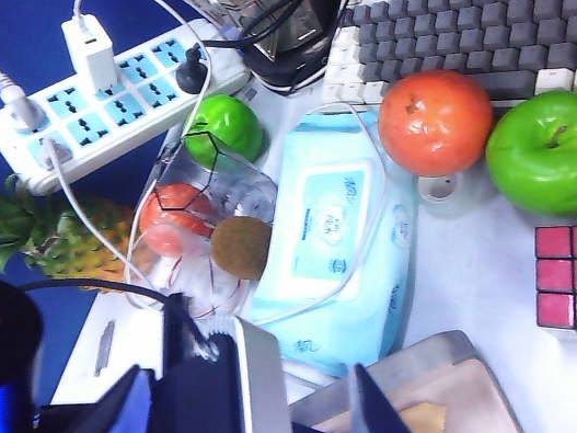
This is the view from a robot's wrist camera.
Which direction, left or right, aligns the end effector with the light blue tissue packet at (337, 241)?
right

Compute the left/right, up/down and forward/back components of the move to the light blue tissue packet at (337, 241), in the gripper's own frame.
right by 38 mm, down by 168 mm and forward by 243 mm

